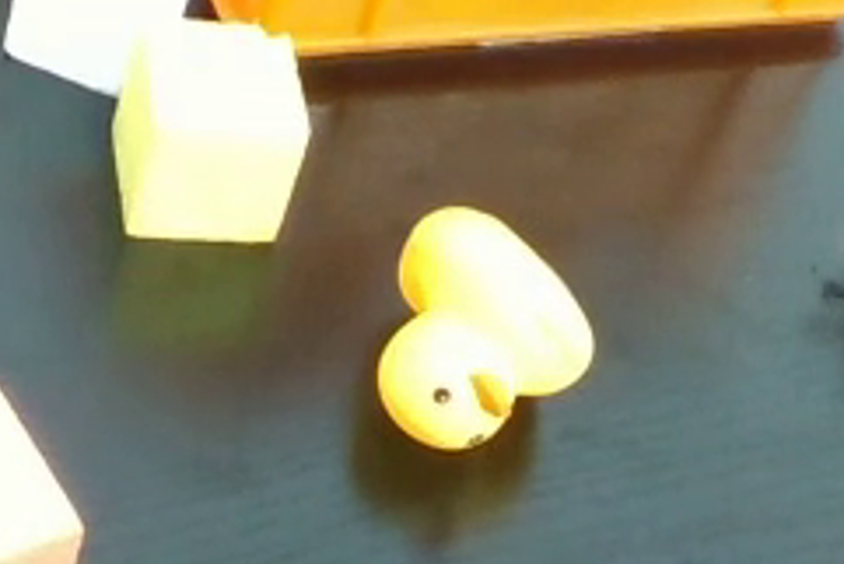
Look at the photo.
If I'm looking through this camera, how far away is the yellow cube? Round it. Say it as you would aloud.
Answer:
forty-nine centimetres
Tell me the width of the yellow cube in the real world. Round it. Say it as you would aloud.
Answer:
five centimetres
